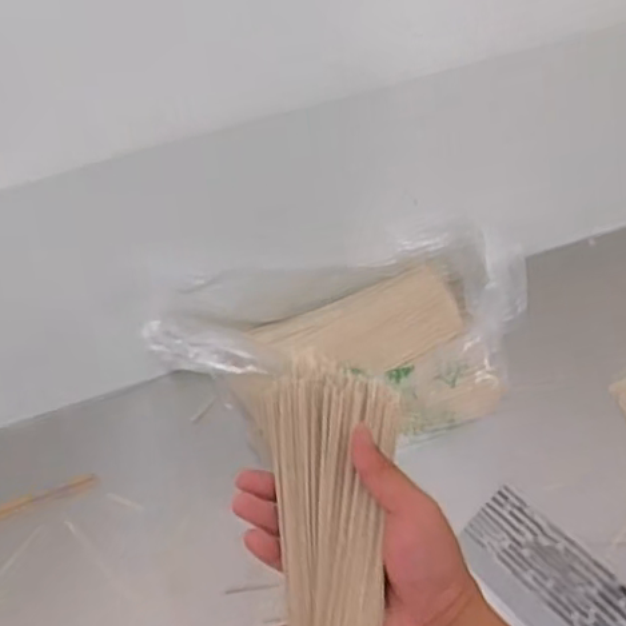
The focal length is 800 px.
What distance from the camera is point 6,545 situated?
80.7cm

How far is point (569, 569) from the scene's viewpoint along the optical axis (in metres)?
0.755

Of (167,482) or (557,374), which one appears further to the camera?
(557,374)

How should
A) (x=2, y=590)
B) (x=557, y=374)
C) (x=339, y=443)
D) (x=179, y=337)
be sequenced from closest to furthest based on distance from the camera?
(x=339, y=443) → (x=179, y=337) → (x=2, y=590) → (x=557, y=374)

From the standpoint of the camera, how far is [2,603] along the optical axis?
768mm

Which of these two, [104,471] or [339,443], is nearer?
[339,443]

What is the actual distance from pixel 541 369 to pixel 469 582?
682 millimetres

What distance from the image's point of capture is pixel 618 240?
102.4 cm

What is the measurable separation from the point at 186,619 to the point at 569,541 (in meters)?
0.396

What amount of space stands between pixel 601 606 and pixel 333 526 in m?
0.402

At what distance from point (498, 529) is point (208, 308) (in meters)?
0.362

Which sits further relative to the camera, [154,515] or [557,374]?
[557,374]

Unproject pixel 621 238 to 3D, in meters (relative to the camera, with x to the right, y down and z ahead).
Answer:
(0.401, -0.097, 1.021)

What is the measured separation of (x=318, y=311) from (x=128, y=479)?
26.9cm

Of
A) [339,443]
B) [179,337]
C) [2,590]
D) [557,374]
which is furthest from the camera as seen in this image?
[557,374]

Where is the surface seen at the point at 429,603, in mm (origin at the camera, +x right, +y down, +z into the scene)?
(66, 168, 440)

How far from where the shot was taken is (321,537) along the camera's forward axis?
47.5 cm

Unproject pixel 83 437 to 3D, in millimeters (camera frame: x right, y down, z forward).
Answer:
(-237, 132, 855)

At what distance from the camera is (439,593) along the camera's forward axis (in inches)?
17.32

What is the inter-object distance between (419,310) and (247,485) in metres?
0.407

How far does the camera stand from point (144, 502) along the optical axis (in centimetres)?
84.0

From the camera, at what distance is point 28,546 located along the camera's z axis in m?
0.805

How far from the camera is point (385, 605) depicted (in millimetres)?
453
